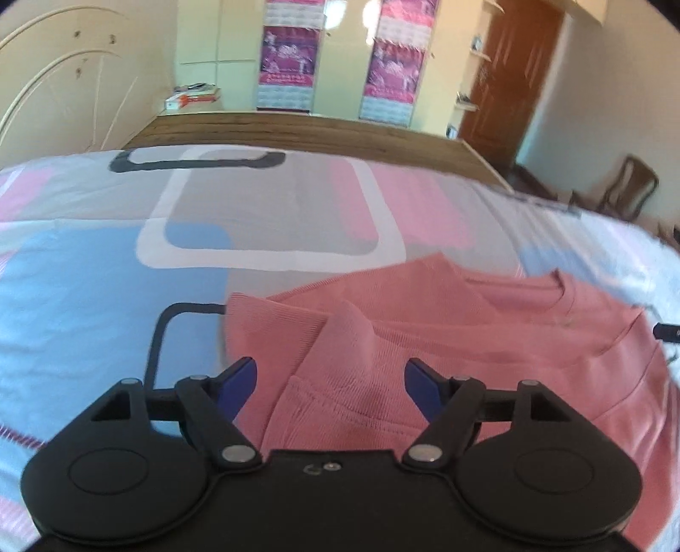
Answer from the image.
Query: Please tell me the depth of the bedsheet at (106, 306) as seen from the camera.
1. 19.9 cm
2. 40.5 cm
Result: 1
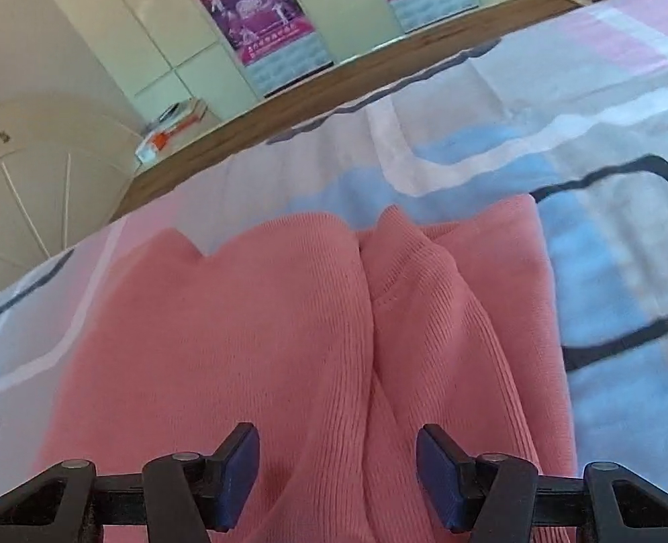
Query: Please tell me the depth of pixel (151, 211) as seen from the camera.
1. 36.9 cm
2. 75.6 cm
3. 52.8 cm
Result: 3
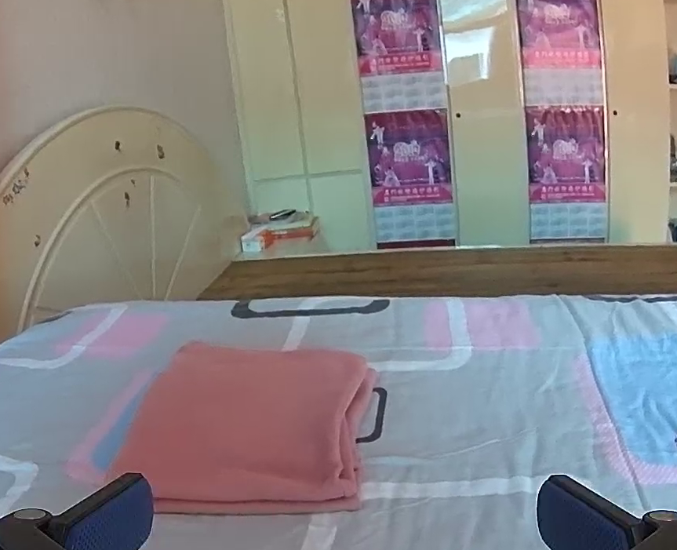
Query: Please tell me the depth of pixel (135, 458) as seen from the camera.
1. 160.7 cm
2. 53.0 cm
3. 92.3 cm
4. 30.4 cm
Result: 2
